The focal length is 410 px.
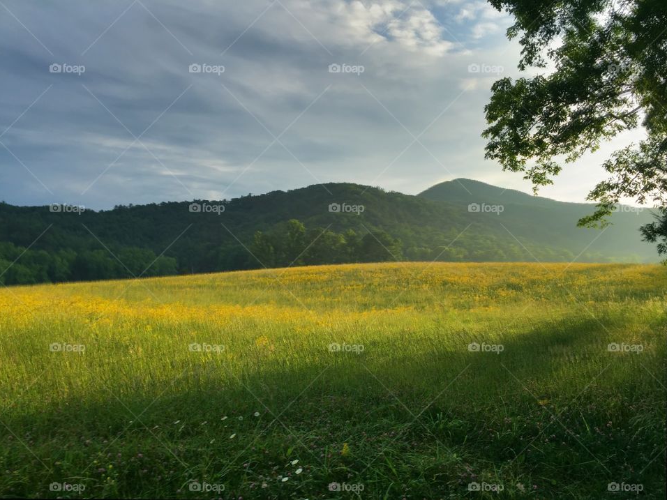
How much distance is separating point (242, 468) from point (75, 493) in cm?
188

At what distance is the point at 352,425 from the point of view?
6637 millimetres

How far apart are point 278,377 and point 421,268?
29.1 meters

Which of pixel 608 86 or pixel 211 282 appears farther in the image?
pixel 211 282

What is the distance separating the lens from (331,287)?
26.6 meters

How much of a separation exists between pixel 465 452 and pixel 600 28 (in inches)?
490

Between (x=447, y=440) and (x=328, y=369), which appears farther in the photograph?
(x=328, y=369)

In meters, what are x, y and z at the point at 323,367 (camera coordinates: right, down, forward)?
(-0.22, 2.55, 8.94)

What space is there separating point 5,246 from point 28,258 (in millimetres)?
3293

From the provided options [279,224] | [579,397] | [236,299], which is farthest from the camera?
[279,224]

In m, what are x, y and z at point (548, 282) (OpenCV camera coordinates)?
(12.55, 1.92, 24.13)

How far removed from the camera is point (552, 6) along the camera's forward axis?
1221cm

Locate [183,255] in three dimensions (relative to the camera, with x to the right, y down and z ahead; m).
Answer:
(-25.35, 0.96, 69.95)

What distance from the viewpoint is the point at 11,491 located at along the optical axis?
479 centimetres

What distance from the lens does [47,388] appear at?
767cm

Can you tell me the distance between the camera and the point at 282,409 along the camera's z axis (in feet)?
22.9

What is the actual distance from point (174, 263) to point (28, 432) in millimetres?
64904

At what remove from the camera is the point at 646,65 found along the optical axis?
421 inches

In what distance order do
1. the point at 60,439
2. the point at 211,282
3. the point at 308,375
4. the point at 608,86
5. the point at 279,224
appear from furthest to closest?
the point at 279,224 > the point at 211,282 > the point at 608,86 > the point at 308,375 > the point at 60,439

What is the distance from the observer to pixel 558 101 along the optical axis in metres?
12.0

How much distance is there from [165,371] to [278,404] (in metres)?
2.87

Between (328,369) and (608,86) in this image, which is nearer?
(328,369)

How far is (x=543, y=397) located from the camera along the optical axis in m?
7.24
